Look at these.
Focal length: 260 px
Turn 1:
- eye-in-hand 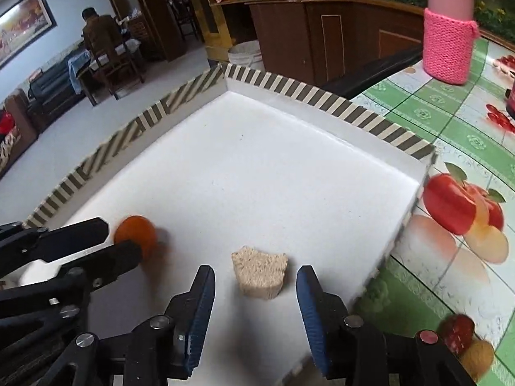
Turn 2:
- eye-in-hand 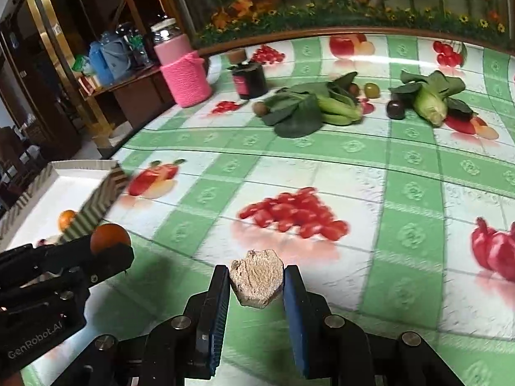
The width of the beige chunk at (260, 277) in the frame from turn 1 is 29 mm.
